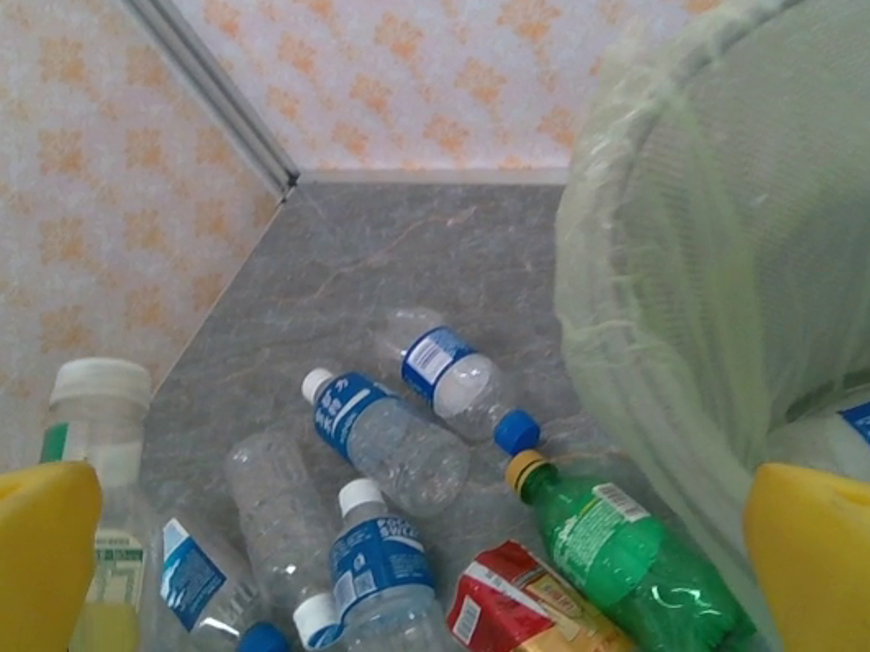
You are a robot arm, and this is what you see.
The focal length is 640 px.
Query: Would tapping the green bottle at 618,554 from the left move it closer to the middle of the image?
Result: no
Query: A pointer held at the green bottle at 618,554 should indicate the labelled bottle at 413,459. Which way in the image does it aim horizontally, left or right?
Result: left
